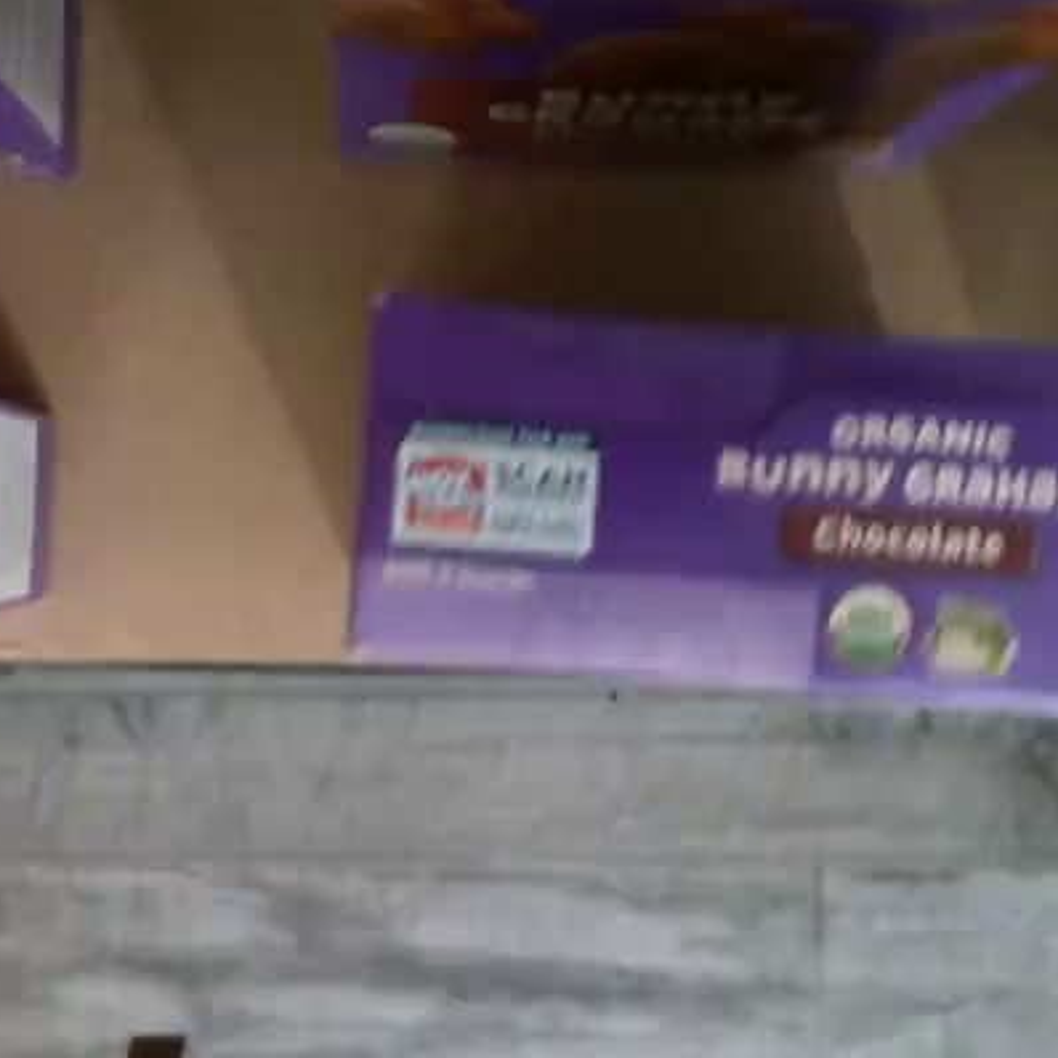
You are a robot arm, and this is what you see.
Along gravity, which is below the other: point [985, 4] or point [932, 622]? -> point [985, 4]
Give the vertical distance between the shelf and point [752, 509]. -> roughly 202 mm
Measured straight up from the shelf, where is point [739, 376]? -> roughly 201 mm
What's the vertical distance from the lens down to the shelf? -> roughly 401 mm
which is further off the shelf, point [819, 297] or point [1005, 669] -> point [1005, 669]
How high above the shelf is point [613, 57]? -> roughly 99 mm
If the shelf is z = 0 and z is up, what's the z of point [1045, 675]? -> roughly 200 mm
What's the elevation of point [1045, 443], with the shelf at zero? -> roughly 202 mm
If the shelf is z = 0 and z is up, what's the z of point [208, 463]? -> roughly 0 mm
